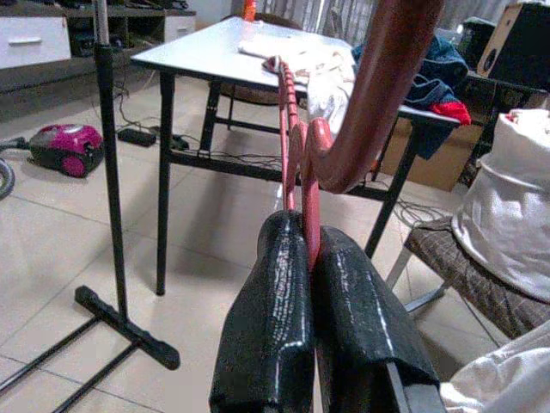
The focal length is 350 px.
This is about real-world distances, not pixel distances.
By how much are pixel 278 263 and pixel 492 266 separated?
2.788ft

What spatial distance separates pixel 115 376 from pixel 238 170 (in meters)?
0.57

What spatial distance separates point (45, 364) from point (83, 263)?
331mm

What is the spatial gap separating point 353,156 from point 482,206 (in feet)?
2.88

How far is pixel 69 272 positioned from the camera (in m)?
1.03

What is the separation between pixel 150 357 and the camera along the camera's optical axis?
2.904ft

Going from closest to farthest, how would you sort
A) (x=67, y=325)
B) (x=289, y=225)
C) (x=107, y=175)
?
(x=289, y=225)
(x=107, y=175)
(x=67, y=325)

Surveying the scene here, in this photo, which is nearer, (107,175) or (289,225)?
(289,225)

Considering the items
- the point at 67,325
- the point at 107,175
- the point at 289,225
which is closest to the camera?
the point at 289,225

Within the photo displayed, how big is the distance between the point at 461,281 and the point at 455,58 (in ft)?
1.67

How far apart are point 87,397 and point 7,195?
878 mm

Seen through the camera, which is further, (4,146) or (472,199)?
(4,146)

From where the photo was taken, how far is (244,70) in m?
0.78

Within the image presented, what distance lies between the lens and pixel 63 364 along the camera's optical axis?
812 millimetres

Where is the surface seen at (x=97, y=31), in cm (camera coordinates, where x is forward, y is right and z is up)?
(58.1, -30.2, 28.9)

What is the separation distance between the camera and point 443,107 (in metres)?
0.77

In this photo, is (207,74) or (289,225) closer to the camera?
(289,225)

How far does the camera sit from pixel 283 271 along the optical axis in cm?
6.7

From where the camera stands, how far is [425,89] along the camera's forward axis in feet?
2.47

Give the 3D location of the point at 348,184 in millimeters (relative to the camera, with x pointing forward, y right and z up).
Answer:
(63, 13, 4)

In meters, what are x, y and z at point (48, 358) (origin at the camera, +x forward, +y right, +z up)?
(0.816, -0.540, -0.362)

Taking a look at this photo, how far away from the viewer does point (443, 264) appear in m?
0.84

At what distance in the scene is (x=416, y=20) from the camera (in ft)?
0.20
